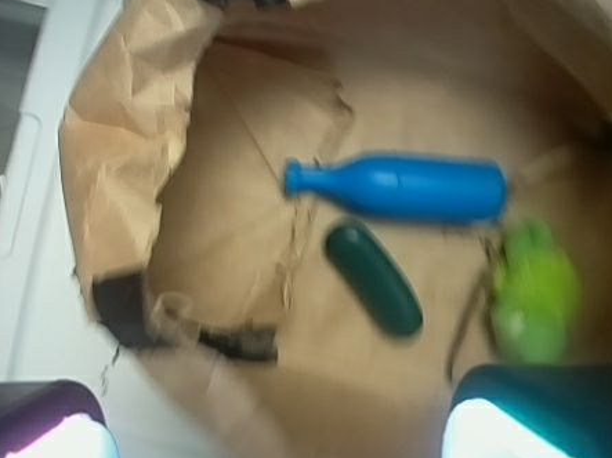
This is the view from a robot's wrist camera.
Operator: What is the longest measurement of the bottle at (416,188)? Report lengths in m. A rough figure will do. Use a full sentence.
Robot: The actual length of the bottle at (416,188) is close to 0.11 metres.
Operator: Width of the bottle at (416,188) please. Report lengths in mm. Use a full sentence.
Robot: Edge to edge, the bottle at (416,188) spans 32 millimetres.
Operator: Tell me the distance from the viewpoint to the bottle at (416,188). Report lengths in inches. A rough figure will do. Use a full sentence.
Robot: The camera sees the bottle at (416,188) at a depth of 9 inches.
